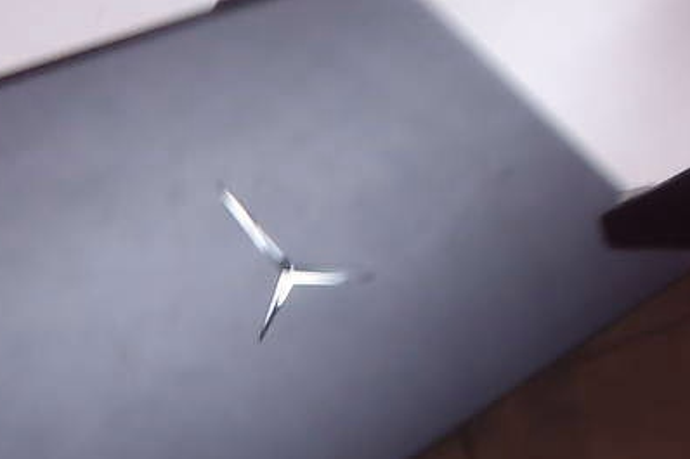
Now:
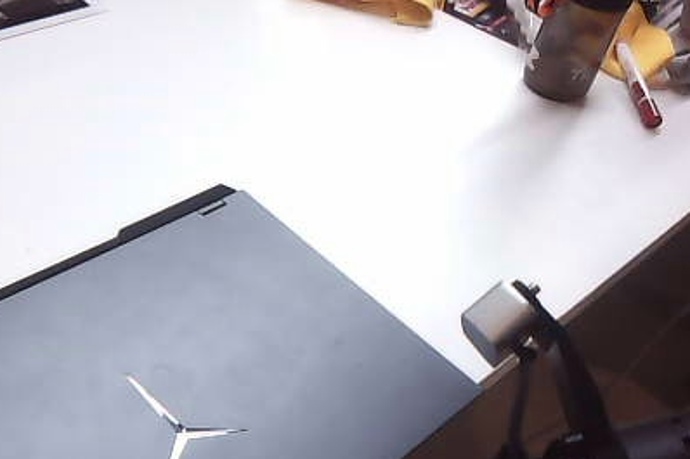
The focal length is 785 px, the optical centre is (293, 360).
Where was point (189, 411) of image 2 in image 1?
[299, 245]
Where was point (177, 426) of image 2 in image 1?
[282, 263]
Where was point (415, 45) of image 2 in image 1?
out of view
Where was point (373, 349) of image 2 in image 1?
[551, 190]
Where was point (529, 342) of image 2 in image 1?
moved
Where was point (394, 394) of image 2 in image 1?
[576, 255]
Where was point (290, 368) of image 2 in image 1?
[437, 203]
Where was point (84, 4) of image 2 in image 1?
out of view
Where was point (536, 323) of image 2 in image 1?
moved
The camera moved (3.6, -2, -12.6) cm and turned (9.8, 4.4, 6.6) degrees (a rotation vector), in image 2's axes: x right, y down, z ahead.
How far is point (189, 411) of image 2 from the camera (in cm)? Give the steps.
Same point in image 1: (299, 245)
Lens distortion: small
Corrected for the turn = (299, 245) rotated by (-9.8, -4.4, -6.6) degrees = (233, 383)
Shift in x = 233 − 189 = 44 px
Pixels from centre = 233 − 293 = -60 px
Depth = (focal length × move right − pixels from centre × move ahead) ÷ shift = (785 × 3.6 − (-60) × (-12.6)) ÷ 44 = (2826 − 756) ÷ 44 = 2070 ÷ 44 = 47.0 cm
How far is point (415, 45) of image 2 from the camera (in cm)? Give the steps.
Same point in image 1: out of view, so can't triangulate
Depth by eye ≈ 86.5 cm
